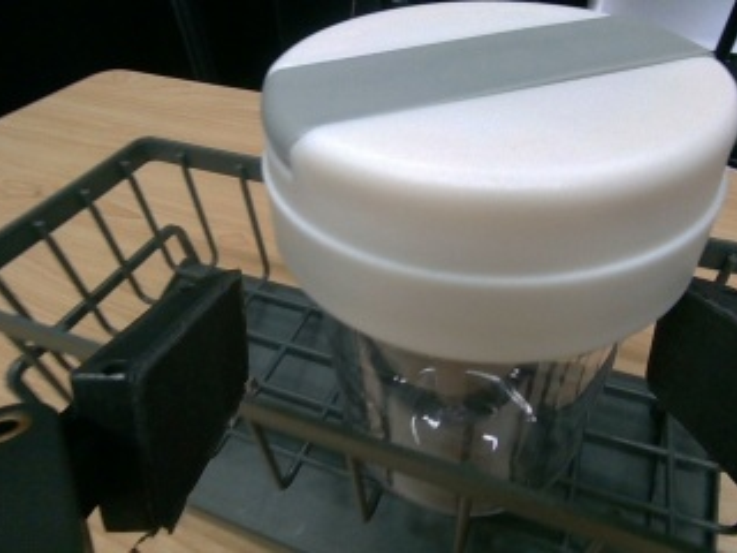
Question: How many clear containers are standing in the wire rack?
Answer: Just one

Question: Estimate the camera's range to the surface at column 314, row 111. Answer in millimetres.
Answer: 78

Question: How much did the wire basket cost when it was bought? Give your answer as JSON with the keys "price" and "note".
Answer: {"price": null, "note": "can't tell from the photo"}

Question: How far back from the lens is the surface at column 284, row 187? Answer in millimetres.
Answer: 80

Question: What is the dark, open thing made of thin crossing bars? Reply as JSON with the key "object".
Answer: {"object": "wire rack or basket"}

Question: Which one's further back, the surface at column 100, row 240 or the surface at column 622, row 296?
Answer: surface at column 100, row 240

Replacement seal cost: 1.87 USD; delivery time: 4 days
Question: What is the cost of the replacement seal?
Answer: 1.87 USD

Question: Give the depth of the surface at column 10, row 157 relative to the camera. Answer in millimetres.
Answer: 411

